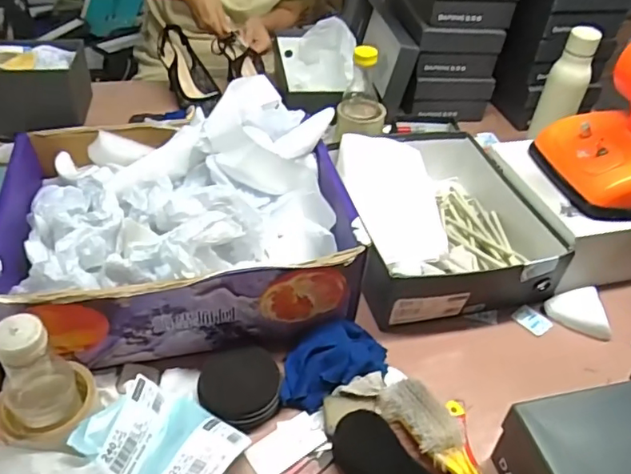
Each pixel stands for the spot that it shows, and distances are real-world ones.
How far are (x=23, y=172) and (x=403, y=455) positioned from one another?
57.1 cm

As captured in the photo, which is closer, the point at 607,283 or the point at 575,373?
the point at 575,373

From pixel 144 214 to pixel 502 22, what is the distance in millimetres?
725

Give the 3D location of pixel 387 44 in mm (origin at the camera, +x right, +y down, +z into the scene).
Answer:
(151, -403, 1173)

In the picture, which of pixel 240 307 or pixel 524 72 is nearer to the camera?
pixel 240 307

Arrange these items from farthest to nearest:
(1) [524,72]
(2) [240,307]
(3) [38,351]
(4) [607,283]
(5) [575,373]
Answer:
(1) [524,72] → (4) [607,283] → (5) [575,373] → (2) [240,307] → (3) [38,351]

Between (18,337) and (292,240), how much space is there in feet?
1.157

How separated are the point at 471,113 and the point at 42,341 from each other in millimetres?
908

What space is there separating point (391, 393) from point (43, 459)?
13.78 inches

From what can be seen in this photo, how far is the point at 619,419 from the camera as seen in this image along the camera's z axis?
52.7 centimetres

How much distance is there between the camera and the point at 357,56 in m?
0.907

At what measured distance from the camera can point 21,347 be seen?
45.0 centimetres

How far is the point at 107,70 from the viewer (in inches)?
98.61

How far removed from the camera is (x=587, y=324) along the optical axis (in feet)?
2.394

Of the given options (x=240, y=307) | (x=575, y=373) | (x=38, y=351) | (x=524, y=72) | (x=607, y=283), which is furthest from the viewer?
(x=524, y=72)

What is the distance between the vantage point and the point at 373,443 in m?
0.565

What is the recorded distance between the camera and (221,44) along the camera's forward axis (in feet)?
3.702

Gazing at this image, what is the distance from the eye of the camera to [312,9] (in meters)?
2.758

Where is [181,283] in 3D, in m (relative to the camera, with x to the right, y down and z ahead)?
(-0.138, 0.048, 0.576)

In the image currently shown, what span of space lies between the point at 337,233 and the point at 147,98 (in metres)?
0.759

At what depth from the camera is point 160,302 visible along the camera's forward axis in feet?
1.931

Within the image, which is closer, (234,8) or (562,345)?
(562,345)

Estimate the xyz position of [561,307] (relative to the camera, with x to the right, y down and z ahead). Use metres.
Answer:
(0.328, 0.093, 0.748)
